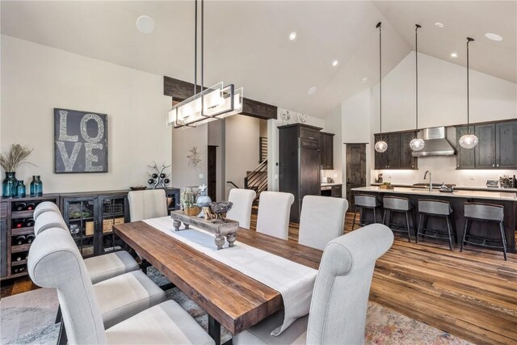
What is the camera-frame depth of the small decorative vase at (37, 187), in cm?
313.1
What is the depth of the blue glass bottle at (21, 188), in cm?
301.8
